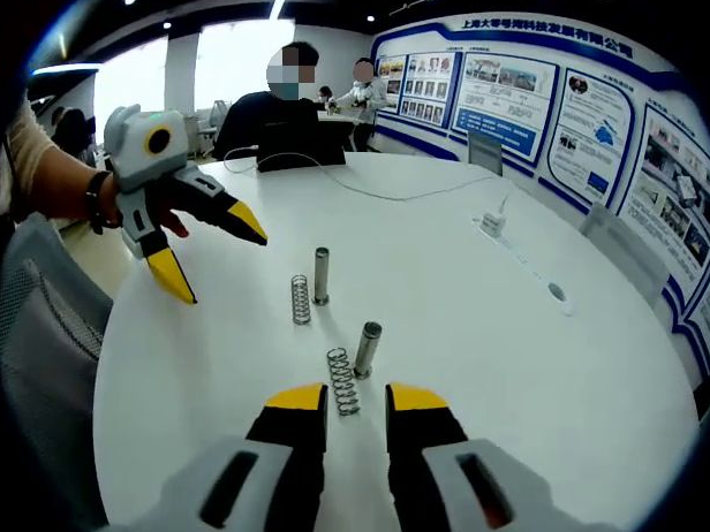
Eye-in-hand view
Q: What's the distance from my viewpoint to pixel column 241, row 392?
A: 14.7 centimetres
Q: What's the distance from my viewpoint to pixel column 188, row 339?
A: 17.0 centimetres
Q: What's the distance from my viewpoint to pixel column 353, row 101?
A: 201.7 centimetres
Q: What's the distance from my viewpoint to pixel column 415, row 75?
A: 256.5 centimetres
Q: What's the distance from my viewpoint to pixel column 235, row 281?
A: 23.4 centimetres
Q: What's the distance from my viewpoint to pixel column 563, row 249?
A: 42.7 centimetres
